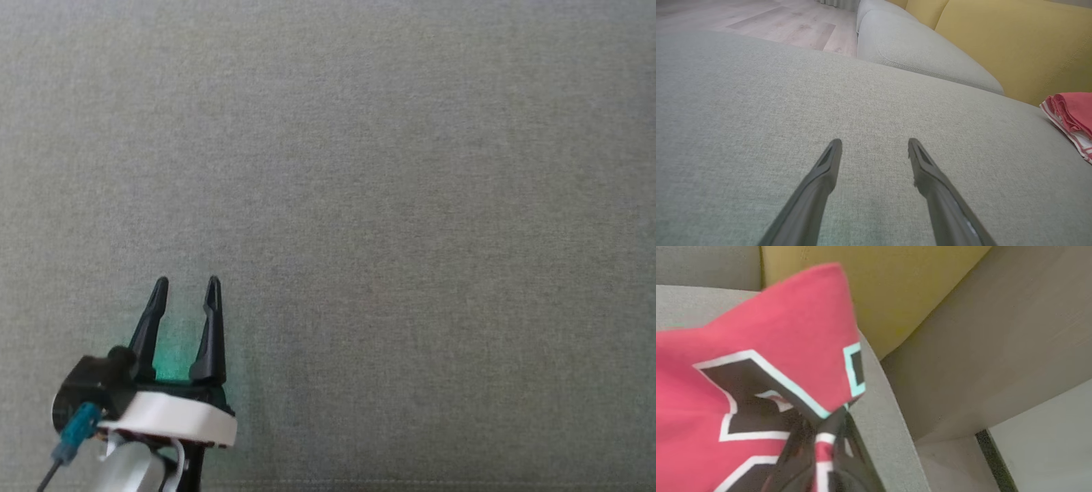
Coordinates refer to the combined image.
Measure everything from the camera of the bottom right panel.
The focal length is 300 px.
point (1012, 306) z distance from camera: 49.5 cm.
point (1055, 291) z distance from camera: 44.8 cm.
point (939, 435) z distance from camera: 75.7 cm.
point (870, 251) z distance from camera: 39.1 cm.
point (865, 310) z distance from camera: 49.6 cm.
